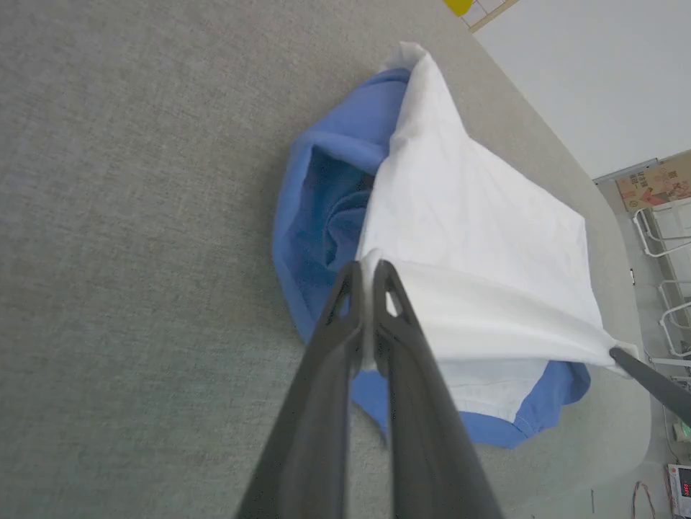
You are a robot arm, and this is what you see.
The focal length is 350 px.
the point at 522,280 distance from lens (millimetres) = 293
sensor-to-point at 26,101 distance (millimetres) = 117
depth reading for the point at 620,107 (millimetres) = 1248
